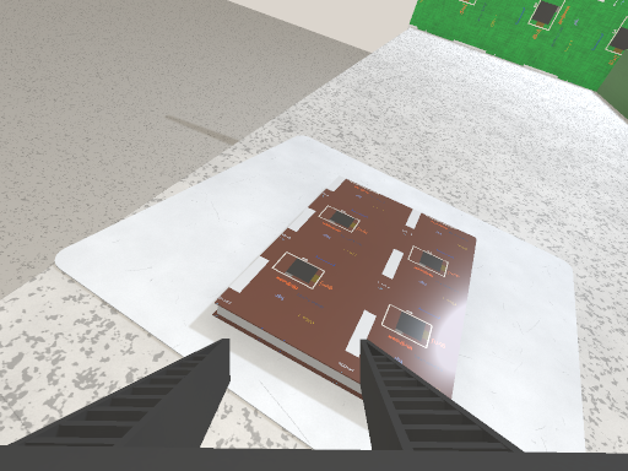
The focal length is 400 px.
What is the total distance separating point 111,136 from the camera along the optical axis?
165.1 cm

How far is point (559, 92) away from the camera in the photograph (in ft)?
3.85

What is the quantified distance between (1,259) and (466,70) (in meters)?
1.32

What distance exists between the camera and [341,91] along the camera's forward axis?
62.1 cm

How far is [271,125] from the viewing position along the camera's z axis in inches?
17.70

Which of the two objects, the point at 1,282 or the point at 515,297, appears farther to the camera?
the point at 1,282

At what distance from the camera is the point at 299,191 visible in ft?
1.15

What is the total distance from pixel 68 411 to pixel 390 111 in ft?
1.83

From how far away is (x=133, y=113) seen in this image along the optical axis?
6.101ft

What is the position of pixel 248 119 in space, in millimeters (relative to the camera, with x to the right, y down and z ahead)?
(-352, -622, 2143)

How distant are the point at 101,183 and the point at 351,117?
116.8 centimetres

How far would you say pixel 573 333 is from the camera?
0.969 ft

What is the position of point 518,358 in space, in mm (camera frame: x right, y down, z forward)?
(133, 80, 259)

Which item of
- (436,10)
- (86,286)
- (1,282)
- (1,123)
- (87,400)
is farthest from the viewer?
(1,123)

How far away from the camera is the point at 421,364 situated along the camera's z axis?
22.0cm

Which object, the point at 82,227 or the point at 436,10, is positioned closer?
the point at 82,227

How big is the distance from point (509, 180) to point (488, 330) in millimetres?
299
